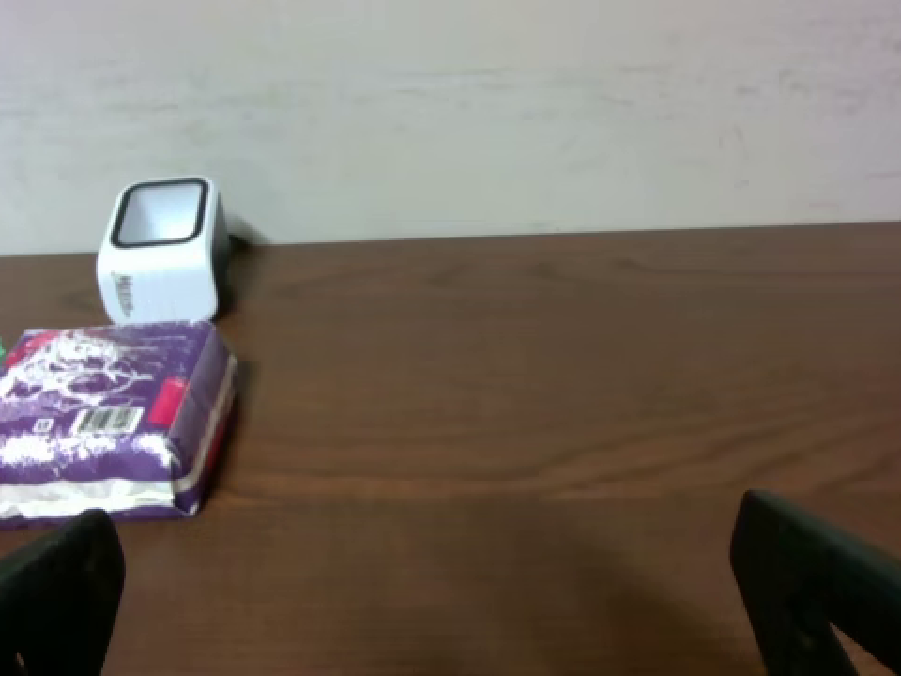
To approach the purple packet at (x=87, y=430), should a gripper at the image's centre head left or right in the picture?
=> Left.
In photo terms, if a rope tied to the purple packet at (x=87, y=430) is pulled rightwards, does the purple packet at (x=87, y=430) move away from the centre or toward the centre?
=> Toward the centre.
